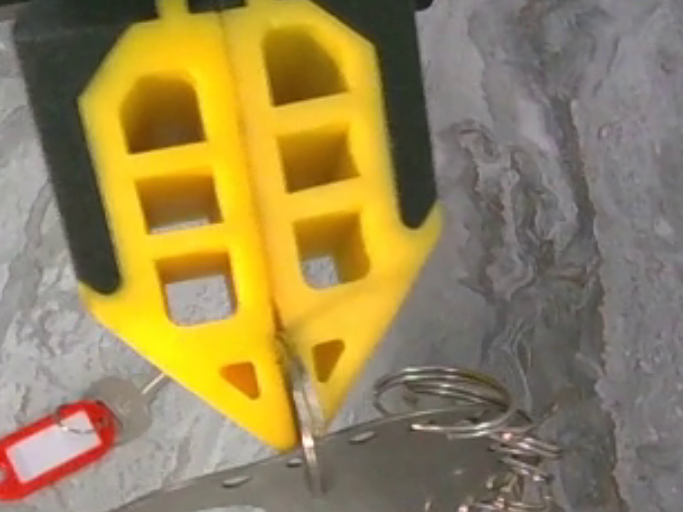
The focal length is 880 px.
Please tell me whether pixel 390,83 or pixel 451,307 is farther from the camera.
pixel 451,307
depth of pixel 144,90
Roughly is fine. Don't use digits.
eleven centimetres
From the camera's point of view, is pixel 516,280 or pixel 278,390 farther away?
pixel 516,280
